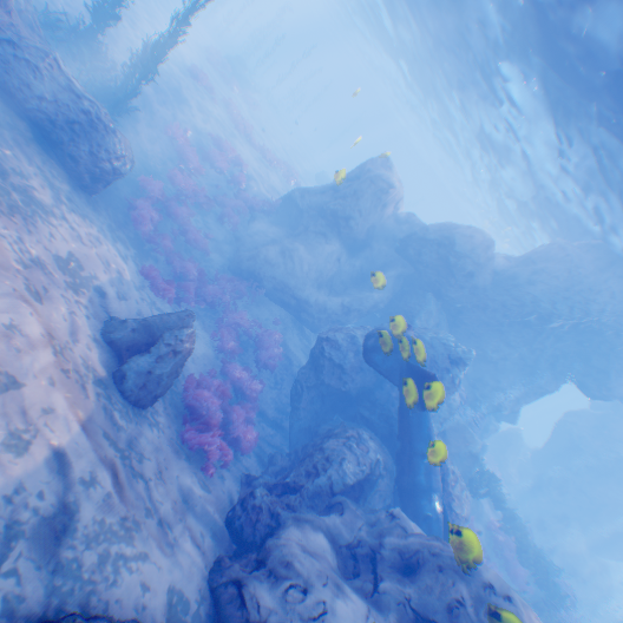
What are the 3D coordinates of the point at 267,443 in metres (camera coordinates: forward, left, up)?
(13.44, 1.61, -4.73)

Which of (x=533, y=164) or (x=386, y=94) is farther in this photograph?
(x=386, y=94)

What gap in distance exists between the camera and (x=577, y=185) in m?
17.9

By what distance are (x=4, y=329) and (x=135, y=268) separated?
24.9ft

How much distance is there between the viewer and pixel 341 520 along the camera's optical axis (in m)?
8.69

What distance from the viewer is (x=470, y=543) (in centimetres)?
623

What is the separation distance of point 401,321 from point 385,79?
50.4m

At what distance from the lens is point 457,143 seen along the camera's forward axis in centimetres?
3494

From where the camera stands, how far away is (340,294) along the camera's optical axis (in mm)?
19020

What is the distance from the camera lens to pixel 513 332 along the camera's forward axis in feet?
67.5

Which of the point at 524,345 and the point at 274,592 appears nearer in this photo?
the point at 274,592

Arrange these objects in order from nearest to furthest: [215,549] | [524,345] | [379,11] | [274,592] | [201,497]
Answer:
[274,592]
[215,549]
[201,497]
[524,345]
[379,11]

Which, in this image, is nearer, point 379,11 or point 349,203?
point 349,203

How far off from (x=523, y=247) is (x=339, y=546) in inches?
1474

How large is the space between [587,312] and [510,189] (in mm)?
13394

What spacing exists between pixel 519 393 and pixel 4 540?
24111 mm

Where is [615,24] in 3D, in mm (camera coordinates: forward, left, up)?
(9919, -7624, 7221)

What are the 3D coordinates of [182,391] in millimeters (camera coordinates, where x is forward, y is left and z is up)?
(10629, 3707, -2280)

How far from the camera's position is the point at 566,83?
44.1ft

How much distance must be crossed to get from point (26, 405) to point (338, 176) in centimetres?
1008

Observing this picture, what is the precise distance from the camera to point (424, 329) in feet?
54.2

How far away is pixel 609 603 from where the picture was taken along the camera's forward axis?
3360 centimetres

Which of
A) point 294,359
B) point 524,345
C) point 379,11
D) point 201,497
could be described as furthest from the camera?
point 379,11
